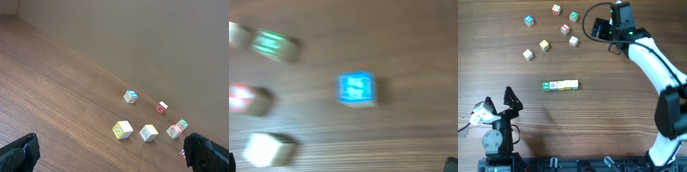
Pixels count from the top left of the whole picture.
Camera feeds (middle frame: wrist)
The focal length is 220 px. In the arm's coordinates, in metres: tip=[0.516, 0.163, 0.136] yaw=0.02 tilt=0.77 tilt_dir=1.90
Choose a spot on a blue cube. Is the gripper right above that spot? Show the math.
Blue cube: pixel (356, 89)
Where the gripper would land: (378, 159)
Gap right in the picture ≈ -0.015 m
Gap up in the picture ≈ 0.069 m
Picture right, in the arm's axes = (cos(yaw), sin(yaw)) = (cos(0.02), sin(0.02)) = (1.000, 0.020)
Picture up, in the arm's axes = (-sin(yaw), cos(yaw)) = (-0.020, 1.000)
Move = gap right × picture right + gap up × picture up = -0.015 × (1.000, 0.020) + 0.069 × (-0.020, 1.000) = (-0.016, 0.069) m
New position = tip + move = (0.516, 0.163) + (-0.016, 0.069) = (0.500, 0.232) m
Length of the move = √((-0.016)² + 0.069²) = 0.071 m
Lined up (within 0.02 m)? 0.071 ≥ 0.02, so no
